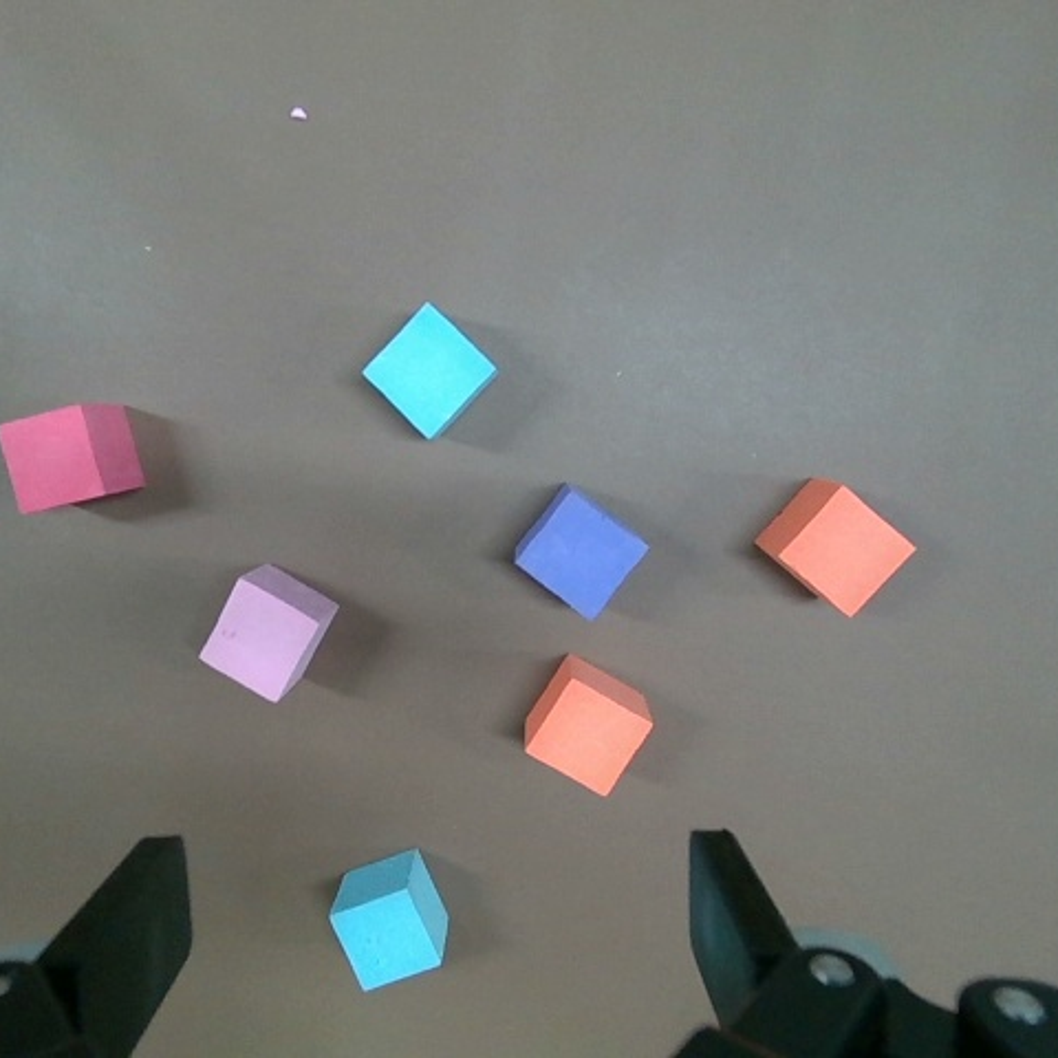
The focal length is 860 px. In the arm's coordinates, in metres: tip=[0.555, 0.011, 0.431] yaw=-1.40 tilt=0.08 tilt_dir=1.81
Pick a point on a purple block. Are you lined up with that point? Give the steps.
Purple block: pixel (274, 622)
Spot straight below the gripper: (519, 554)
Gap right in the image ≈ -0.159 m
Gap up in the image ≈ -0.043 m
Image right, in the arm's axes = (cos(yaw), sin(yaw)) = (cos(-1.40), sin(-1.40)) = (0.170, -0.985)
Image up, in the arm's axes = (-sin(yaw), cos(yaw)) = (0.985, 0.170)
Move = gap right · image right + gap up · image up = -0.159 · (0.170, -0.985) + (-0.043) · (0.985, 0.170) = (-0.069, 0.149) m
Goal = tip + move = (0.555, 0.011) + (-0.069, 0.149) = (0.486, 0.160) m
Length of the move = √((-0.069)² + 0.149²) = 0.164 m
Lined up (within 0.02 m)? 0.164 ≥ 0.02, so no
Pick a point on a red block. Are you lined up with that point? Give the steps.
Red block: pixel (827, 538)
Spot straight below the gripper: (519, 554)
Gap right in the image ≈ 0.188 m
Gap up in the image ≈ 0.009 m
Image right, in the arm's axes = (cos(yaw), sin(yaw)) = (cos(-1.40), sin(-1.40)) = (0.170, -0.985)
Image up, in the arm's axes = (-sin(yaw), cos(yaw)) = (0.985, 0.170)
Move = gap right · image right + gap up · image up = 0.188 · (0.170, -0.985) + 0.009 · (0.985, 0.170) = (0.041, -0.184) m
Goal = tip + move = (0.555, 0.011) + (0.041, -0.184) = (0.596, -0.173) m
Length of the move = √(0.041² + (-0.184)²) = 0.189 m
Lined up (within 0.02 m)? 0.189 ≥ 0.02, so no
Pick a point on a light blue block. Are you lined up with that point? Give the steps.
Light blue block: pixel (430, 373)
Spot straight below the gripper: (519, 554)
Gap right in the image ≈ -0.054 m
Gap up in the image ≈ 0.113 m
Image right, in the arm's axes = (cos(yaw), sin(yaw)) = (cos(-1.40), sin(-1.40)) = (0.170, -0.985)
Image up, in the arm's axes = (-sin(yaw), cos(yaw)) = (0.985, 0.170)
Move = gap right · image right + gap up · image up = -0.054 · (0.170, -0.985) + 0.113 · (0.985, 0.170) = (0.102, 0.072) m
Goal = tip + move = (0.555, 0.011) + (0.102, 0.072) = (0.657, 0.083) m
Length of the move = √(0.102² + 0.072²) = 0.125 m
Lined up (within 0.02 m)? 0.125 ≥ 0.02, so no
